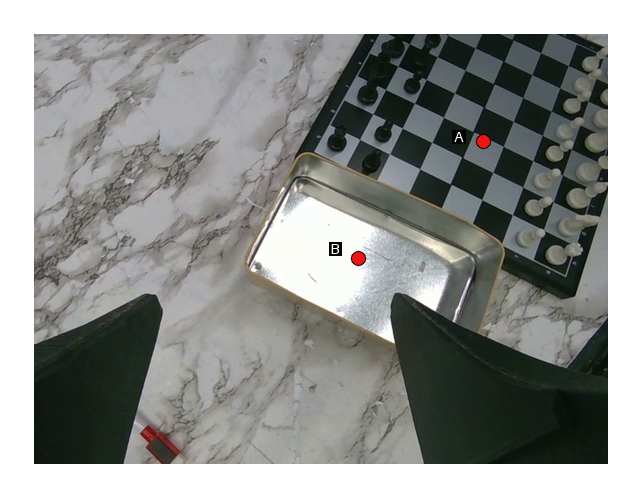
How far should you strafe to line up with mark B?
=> Right: 6.8 centimetres
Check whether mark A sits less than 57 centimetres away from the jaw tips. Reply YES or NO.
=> YES
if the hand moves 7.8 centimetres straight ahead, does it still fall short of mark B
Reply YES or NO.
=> YES
